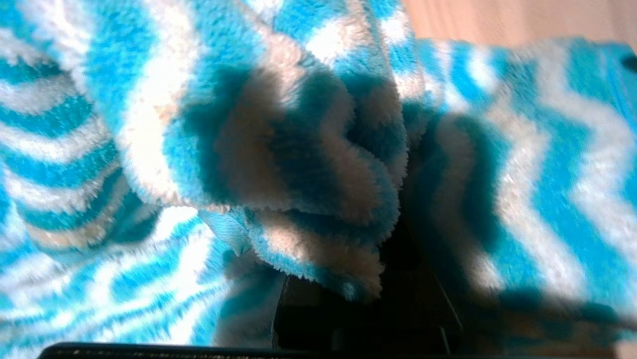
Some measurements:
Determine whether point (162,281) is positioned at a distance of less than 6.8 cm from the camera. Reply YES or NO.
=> NO
